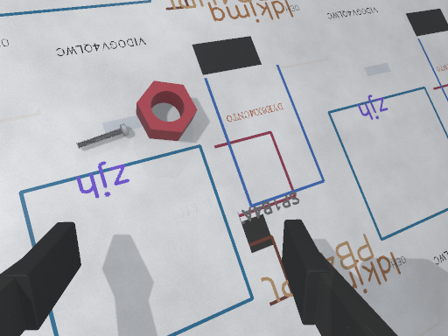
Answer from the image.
### For my depth test, please say which of the bolt at (x=108, y=135) and point (x=399, y=133) is the farther object.
(a) point (x=399, y=133) (b) the bolt at (x=108, y=135)
(a)

### whats closer to the camera point (x=158, y=154) or point (x=284, y=124)
(a) point (x=284, y=124) (b) point (x=158, y=154)
(b)

### I need the actual distance from the nut at (x=170, y=97) to the bolt at (x=108, y=135), not the on-screen one.
(a) 0.088 metres (b) 0.045 metres (c) 0.023 metres
(b)

### I want to know how far point (x=284, y=124) is from point (x=399, y=133).
(a) 0.070 metres (b) 0.232 metres (c) 0.104 metres (d) 0.155 metres
(c)

### How much more remote from the camera is the nut at (x=170, y=97) than point (x=81, y=287)?
(a) 0.015 metres (b) 0.032 metres
(b)

### Depth of point (x=443, y=81) from the viewer?
(a) 0.159 metres (b) 0.299 metres
(b)

### Is point (x=335, y=56) nearer to the point the photo was taken from than point (x=272, y=312)?
(a) Yes (b) No
(b)

### How far are point (x=335, y=56) and point (x=81, y=287) from each other?
(a) 0.177 metres (b) 0.250 metres
(b)

